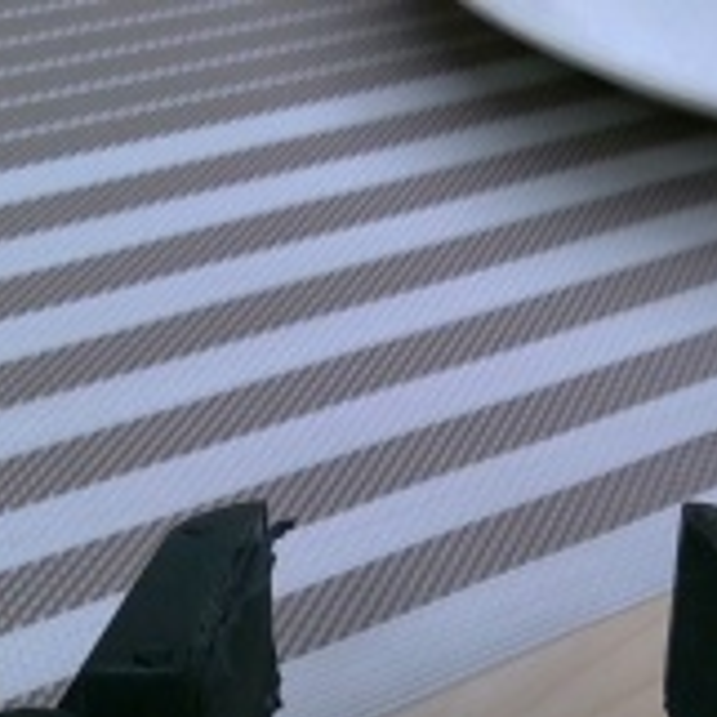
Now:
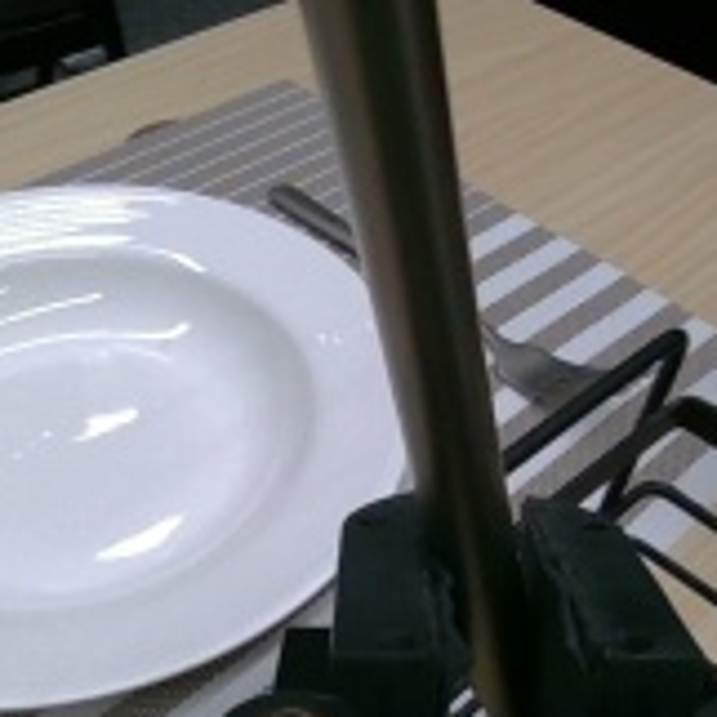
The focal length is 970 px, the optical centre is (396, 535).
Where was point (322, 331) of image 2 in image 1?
out of view
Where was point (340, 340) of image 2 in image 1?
out of view
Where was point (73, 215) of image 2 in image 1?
out of view
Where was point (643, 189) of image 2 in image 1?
out of view
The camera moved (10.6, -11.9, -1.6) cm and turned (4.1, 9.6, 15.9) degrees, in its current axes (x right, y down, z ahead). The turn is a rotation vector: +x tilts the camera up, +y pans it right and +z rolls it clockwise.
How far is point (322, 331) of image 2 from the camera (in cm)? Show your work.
Same point in image 1: out of view, so can't triangulate
Depth by eye ≈ 31.4 cm
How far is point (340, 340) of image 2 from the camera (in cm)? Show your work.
Same point in image 1: out of view, so can't triangulate
Depth by eye ≈ 31.0 cm
